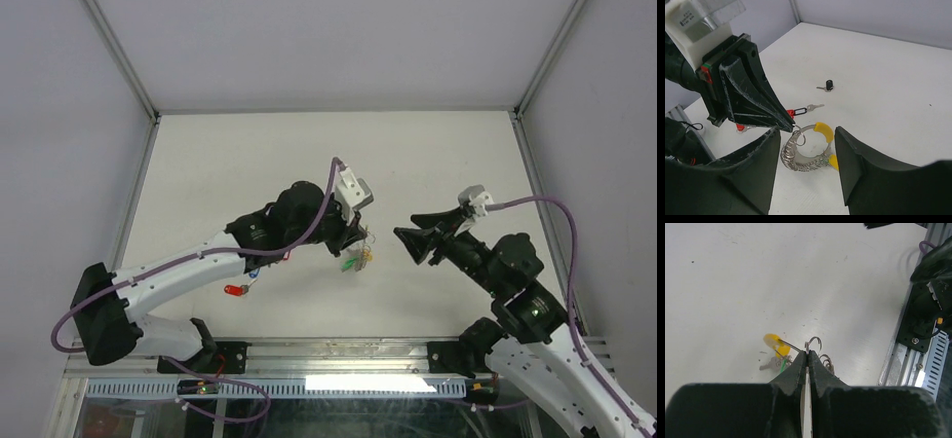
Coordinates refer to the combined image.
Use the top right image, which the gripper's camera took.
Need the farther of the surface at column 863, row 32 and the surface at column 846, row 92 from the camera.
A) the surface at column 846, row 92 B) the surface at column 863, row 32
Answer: B
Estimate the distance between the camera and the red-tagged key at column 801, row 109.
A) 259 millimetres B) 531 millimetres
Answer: B
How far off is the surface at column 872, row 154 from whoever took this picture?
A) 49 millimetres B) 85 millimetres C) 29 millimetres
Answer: B
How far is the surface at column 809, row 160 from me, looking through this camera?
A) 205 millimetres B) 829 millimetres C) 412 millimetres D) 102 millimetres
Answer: C
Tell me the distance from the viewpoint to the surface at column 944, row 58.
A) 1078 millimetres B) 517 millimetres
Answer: B
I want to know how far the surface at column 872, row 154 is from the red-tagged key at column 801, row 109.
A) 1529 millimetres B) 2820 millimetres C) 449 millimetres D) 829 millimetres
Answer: C
